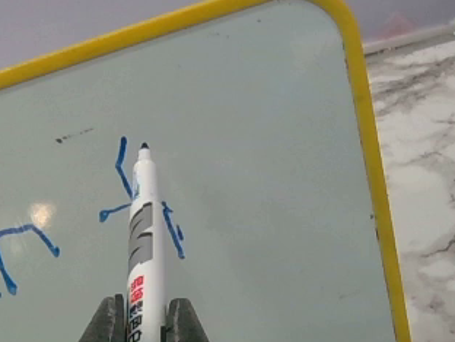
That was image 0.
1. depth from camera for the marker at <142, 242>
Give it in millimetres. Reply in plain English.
The marker at <142, 242> sits 152mm from the camera.
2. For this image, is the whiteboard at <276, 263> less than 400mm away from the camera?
Yes
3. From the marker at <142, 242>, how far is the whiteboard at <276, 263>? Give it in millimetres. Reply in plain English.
The 3D distance between the marker at <142, 242> and the whiteboard at <276, 263> comes to 96mm.
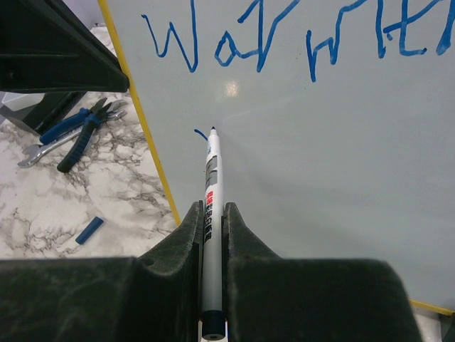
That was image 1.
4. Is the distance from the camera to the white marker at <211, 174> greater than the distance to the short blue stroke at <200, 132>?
No
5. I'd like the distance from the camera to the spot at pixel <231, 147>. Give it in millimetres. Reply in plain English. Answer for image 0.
The spot at pixel <231, 147> appears at a camera distance of 219mm.
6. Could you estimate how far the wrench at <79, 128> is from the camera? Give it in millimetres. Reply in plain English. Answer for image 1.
The wrench at <79, 128> sits 503mm from the camera.
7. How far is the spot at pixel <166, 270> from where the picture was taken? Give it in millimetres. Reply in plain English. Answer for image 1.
The range from the camera to the spot at pixel <166, 270> is 65mm.
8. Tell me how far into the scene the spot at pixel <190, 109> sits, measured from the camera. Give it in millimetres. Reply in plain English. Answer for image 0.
The distance from the camera to the spot at pixel <190, 109> is 215mm.
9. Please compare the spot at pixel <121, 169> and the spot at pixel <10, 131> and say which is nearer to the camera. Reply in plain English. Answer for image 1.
Comparing the spot at pixel <121, 169> and the spot at pixel <10, 131>, the smaller distance from the camera belongs to the spot at pixel <121, 169>.
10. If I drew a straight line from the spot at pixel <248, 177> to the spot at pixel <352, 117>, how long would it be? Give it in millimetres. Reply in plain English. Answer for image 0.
The real-world distance between the spot at pixel <248, 177> and the spot at pixel <352, 117> is approximately 44mm.
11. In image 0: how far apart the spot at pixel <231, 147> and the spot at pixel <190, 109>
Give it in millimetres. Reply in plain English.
The direct distance between the spot at pixel <231, 147> and the spot at pixel <190, 109> works out to 21mm.
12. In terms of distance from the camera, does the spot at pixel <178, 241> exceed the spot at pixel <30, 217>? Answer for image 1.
No
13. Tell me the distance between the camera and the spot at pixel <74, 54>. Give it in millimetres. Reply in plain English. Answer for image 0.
The image puts the spot at pixel <74, 54> at a depth of 207mm.
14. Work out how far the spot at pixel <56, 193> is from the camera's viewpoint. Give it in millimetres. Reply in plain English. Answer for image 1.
The depth of the spot at pixel <56, 193> is 442mm.
